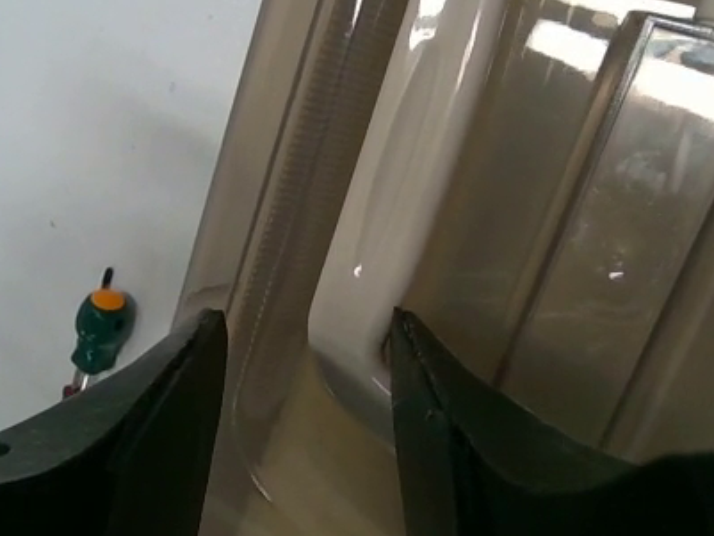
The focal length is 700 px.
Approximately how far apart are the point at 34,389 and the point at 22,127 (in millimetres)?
204

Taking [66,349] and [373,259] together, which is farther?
[66,349]

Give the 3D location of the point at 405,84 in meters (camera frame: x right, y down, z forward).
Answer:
(0.009, -0.036, 0.137)

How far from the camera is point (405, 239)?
0.140 metres

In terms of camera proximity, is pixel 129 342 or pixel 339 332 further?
pixel 129 342

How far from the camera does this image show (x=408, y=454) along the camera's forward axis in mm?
110

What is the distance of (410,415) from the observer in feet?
0.359

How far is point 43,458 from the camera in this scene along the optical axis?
0.071 m

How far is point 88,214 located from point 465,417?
45.6 cm

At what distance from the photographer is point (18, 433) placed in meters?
0.082

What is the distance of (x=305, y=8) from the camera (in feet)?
0.524

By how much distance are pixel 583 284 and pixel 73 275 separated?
1.499 ft

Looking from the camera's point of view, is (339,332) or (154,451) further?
(339,332)

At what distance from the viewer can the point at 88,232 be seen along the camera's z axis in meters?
0.494

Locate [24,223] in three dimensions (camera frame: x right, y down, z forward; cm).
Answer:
(-25.7, -3.4, 52.9)

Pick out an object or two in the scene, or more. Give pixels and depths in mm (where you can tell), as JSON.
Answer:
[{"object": "clear handle", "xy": [364, 259]}, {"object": "green screwdriver", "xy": [100, 328], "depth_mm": 467}]

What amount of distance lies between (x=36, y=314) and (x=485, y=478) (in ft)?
1.753

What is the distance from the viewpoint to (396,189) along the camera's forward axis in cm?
14.0
